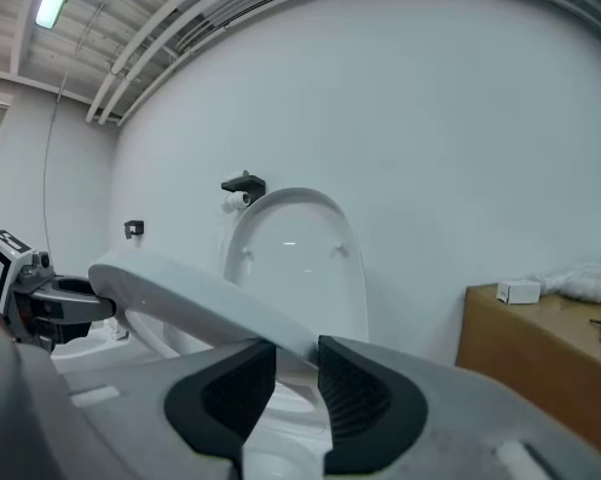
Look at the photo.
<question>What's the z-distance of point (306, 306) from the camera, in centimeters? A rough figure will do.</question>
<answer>Roughly 43 cm.</answer>
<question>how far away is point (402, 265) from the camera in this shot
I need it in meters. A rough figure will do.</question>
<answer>0.56 m, roughly.</answer>
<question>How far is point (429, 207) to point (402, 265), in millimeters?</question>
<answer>Roughly 214 mm.</answer>
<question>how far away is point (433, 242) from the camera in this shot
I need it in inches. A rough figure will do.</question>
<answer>Roughly 20 in.</answer>
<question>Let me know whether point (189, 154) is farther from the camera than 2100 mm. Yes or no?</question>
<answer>no</answer>
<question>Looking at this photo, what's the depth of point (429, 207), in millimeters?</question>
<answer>The depth is 526 mm.</answer>
